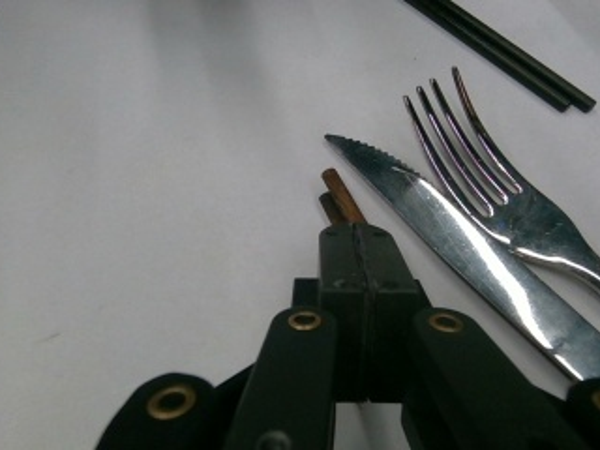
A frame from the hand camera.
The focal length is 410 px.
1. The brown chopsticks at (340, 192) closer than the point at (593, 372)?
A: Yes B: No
B
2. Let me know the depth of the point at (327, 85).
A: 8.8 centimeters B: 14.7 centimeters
B
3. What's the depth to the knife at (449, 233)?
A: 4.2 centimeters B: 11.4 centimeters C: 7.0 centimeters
B
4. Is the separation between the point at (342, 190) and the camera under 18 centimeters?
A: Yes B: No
A
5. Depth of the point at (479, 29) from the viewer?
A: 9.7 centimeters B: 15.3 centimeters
B
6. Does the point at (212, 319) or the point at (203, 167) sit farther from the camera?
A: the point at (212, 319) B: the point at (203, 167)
B
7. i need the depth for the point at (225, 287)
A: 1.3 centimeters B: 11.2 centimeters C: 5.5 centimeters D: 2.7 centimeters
B
